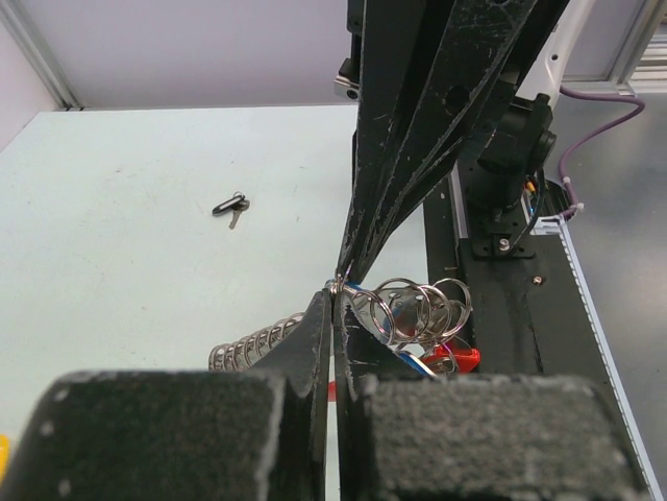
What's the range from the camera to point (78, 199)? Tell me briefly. Estimated at 59.4 cm.
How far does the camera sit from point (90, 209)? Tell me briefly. Approximately 57.9 cm.
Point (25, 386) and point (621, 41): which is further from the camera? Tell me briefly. Point (621, 41) is farther.
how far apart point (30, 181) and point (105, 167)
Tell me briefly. 11.5 cm or so.
